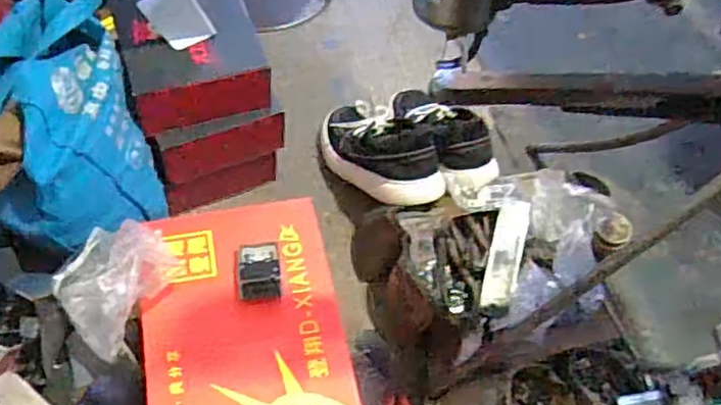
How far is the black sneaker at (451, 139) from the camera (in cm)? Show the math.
Edge pixels: (399, 92), (474, 197)
Physical size across the line of sight ≈ 18.3 cm
Size in the image = √((474 − 399)² + (197 − 92)²) = 129 px
Focal length ≈ 670 px
Distance from the camera = focal length × physical size / size in the image = 670 × 18.3 / 129 = 95.0 cm
